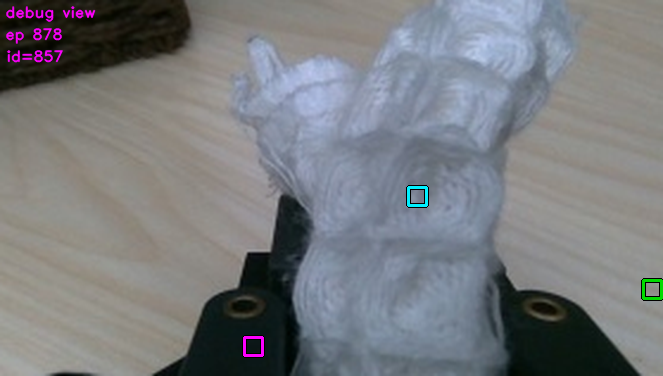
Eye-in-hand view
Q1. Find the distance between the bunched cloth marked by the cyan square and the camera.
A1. ~7.0 centimetres

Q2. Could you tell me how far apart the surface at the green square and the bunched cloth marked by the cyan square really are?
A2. ~14.6 centimetres

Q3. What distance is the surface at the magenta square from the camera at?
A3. ~6.6 centimetres

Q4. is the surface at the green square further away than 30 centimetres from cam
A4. No

